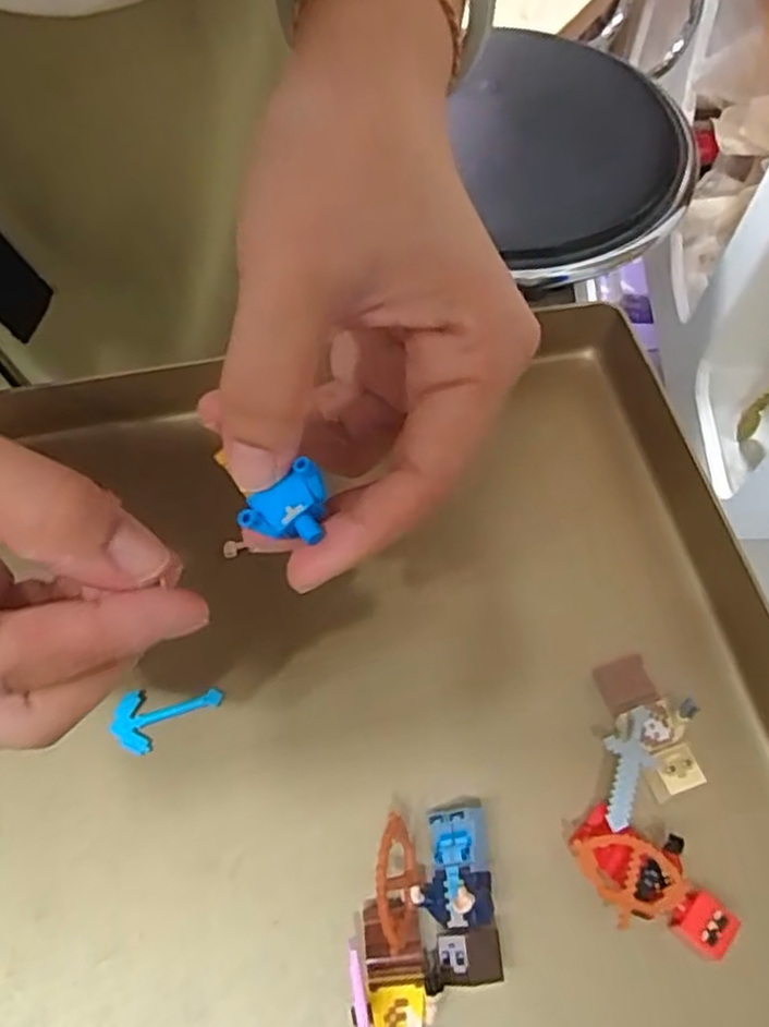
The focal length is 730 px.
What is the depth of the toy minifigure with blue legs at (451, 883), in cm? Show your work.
Edges: (441, 805), (462, 986)
Actual size ≈ 5.0 cm
Size in the image = √((462 - 441)² + (986 - 805)²) = 182 px
Depth = focal length × actual size / size in the image = 730 × 5.0 / 182 = 20.1 cm
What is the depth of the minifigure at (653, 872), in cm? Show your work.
Edges: (599, 802), (716, 960)
Actual size ≈ 5.4 cm
Size in the image = √((716 - 599)² + (960 - 802)²) = 197 px
Depth = focal length × actual size / size in the image = 730 × 5.4 / 197 = 20.0 cm
